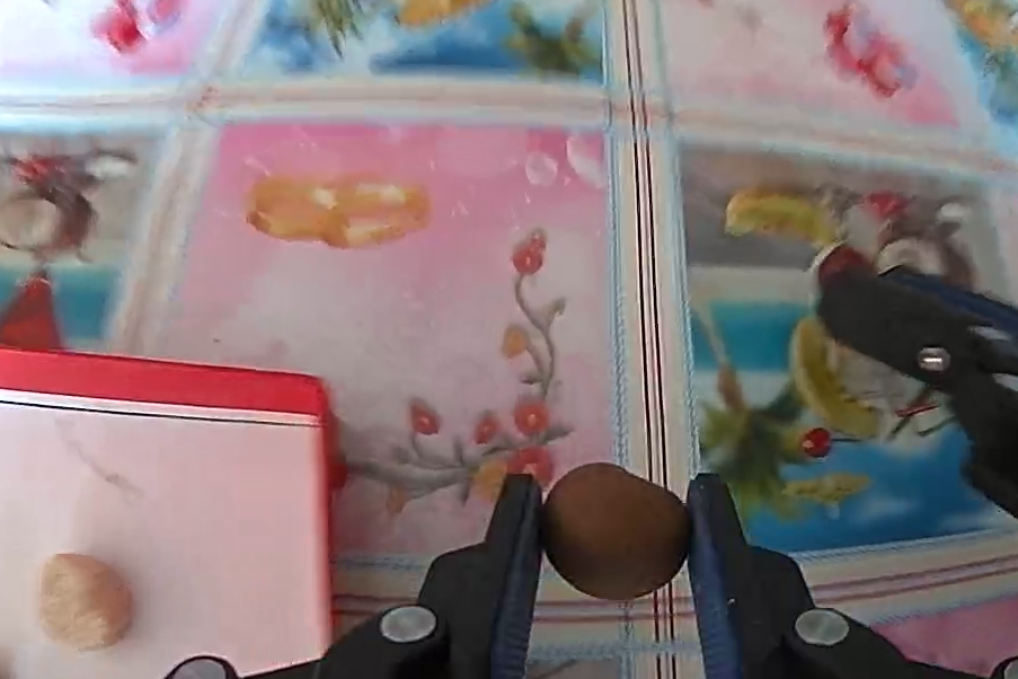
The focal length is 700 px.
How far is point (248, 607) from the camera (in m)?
0.129
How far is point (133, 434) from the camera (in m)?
0.137
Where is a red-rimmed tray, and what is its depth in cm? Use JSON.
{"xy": [52, 370], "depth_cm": 11.7}
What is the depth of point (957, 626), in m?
0.160
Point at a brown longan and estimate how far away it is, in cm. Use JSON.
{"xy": [618, 534], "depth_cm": 10.6}
